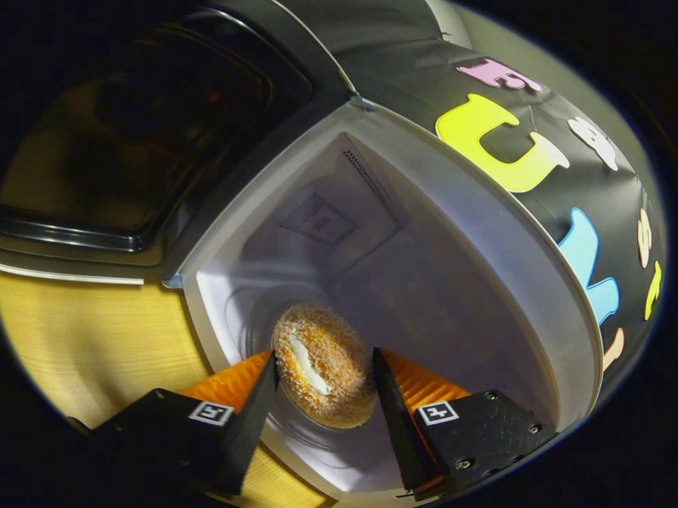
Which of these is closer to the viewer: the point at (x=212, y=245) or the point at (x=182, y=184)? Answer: The point at (x=182, y=184) is nearer.
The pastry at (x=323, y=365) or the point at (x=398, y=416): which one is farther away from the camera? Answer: The more distant is the pastry at (x=323, y=365).
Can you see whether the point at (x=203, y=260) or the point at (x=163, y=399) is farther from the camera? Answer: My answer is the point at (x=203, y=260).
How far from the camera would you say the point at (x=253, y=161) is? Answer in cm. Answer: Its depth is about 12.2 cm.
